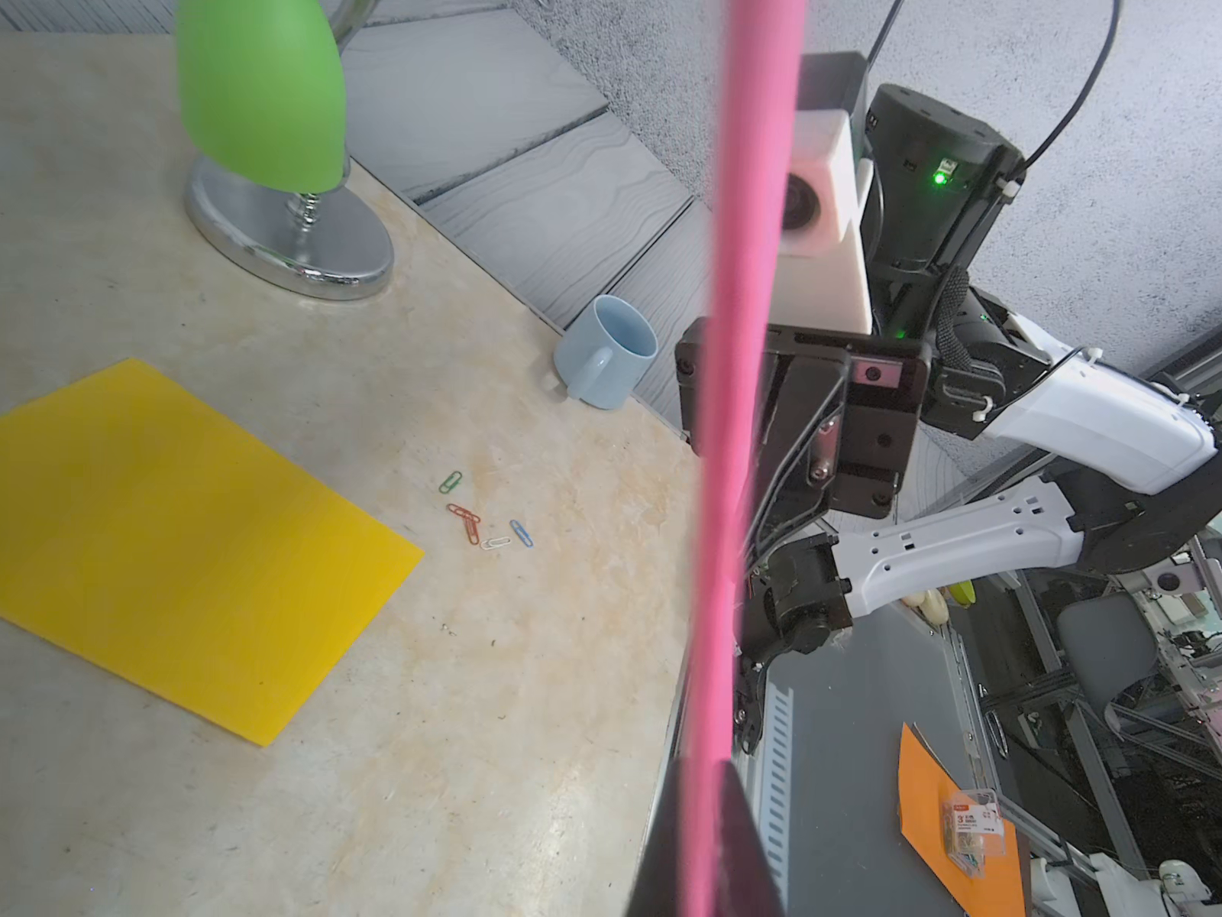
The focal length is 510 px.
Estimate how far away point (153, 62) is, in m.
0.454
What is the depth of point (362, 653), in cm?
32.6
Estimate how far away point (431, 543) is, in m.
0.393
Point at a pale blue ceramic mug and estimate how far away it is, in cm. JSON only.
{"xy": [606, 351], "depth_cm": 55.3}
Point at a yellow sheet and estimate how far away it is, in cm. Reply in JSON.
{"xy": [132, 529], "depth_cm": 28.4}
